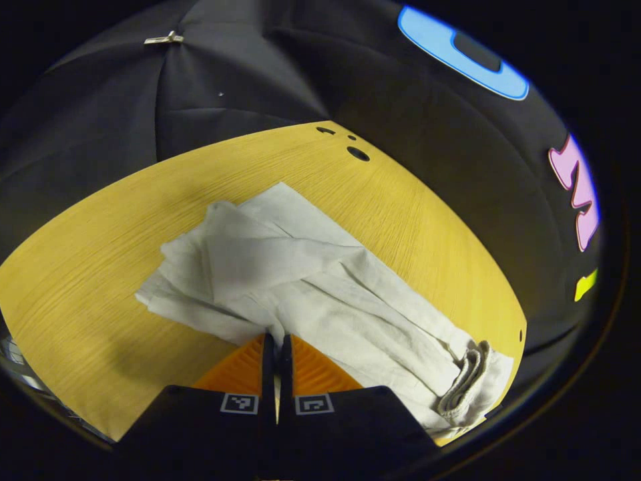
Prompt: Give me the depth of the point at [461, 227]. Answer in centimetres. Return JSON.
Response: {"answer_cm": 42.1}

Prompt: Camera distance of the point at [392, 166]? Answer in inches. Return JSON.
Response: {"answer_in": 17.1}

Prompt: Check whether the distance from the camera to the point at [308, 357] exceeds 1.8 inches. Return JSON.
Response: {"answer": true}

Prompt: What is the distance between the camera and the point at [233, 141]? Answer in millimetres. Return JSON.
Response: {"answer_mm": 261}

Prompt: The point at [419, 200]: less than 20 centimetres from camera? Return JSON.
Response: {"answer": false}

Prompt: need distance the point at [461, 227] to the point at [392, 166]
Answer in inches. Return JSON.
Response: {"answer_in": 8.9}

